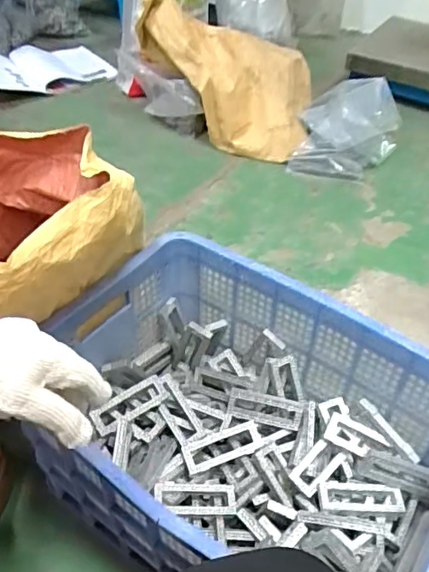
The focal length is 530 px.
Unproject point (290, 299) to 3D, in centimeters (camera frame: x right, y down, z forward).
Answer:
(10.8, 1.9, 74.8)

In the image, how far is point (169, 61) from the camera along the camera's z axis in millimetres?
1495

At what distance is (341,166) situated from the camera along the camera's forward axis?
1.502 meters

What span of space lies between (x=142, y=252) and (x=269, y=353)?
0.247 m

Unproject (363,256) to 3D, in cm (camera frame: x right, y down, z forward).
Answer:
(34.7, -6.7, 122.3)

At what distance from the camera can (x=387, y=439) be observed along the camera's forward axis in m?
0.724

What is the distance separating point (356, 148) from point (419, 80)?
0.386 metres

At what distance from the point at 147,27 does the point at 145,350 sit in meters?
1.018

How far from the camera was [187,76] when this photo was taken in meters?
1.476

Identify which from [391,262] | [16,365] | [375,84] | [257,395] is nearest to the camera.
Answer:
[16,365]

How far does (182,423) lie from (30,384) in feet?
1.357

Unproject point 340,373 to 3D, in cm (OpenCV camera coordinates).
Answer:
(18.5, 12.8, 76.1)

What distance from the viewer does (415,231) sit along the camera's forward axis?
1320 millimetres

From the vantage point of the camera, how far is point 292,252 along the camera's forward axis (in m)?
1.238

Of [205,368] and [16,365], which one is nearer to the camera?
[16,365]

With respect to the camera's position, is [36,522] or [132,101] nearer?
[36,522]

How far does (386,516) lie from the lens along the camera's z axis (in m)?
0.684

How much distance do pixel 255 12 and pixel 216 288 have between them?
5.114 feet

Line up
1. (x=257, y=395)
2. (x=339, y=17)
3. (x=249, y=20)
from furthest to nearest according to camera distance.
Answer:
1. (x=339, y=17)
2. (x=249, y=20)
3. (x=257, y=395)

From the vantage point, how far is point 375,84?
1.610m

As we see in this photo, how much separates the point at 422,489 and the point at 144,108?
133.3cm

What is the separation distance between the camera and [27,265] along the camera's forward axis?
1.645ft

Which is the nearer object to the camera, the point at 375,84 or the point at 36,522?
the point at 36,522
